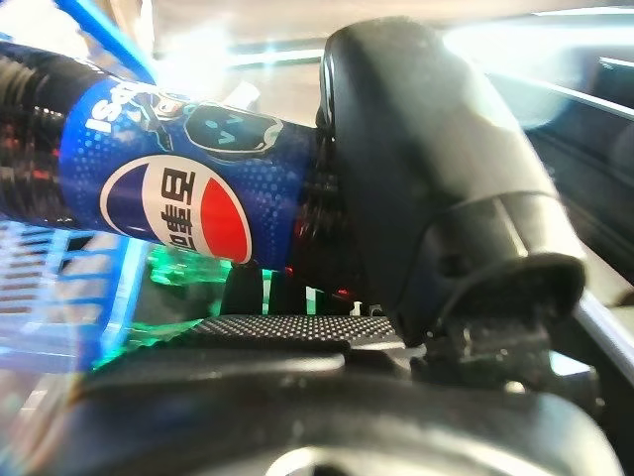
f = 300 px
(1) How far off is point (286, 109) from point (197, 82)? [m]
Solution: 0.365 metres.
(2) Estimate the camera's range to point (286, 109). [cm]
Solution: 127.9 centimetres.
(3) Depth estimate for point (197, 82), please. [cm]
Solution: 116.5 centimetres.
